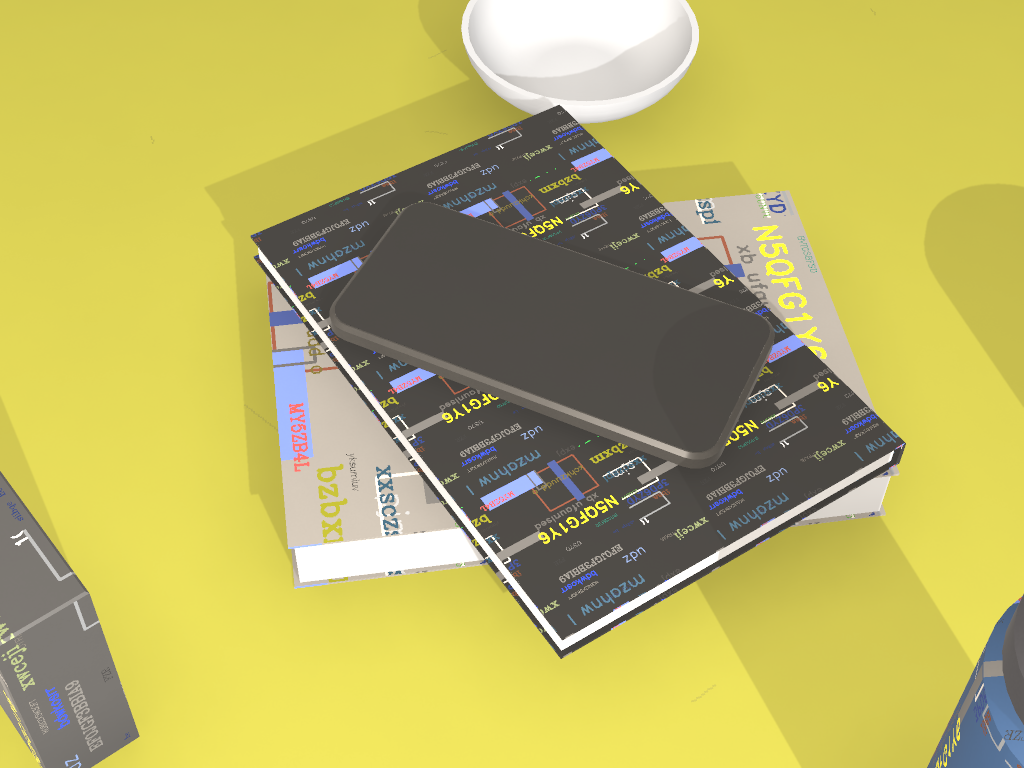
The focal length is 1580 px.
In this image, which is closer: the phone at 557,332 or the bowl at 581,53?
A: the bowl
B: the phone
B
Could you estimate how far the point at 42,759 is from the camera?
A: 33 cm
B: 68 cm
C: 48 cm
C
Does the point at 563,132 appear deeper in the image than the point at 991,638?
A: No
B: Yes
B
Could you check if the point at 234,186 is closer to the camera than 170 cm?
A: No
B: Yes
B
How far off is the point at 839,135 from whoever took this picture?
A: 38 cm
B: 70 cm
B
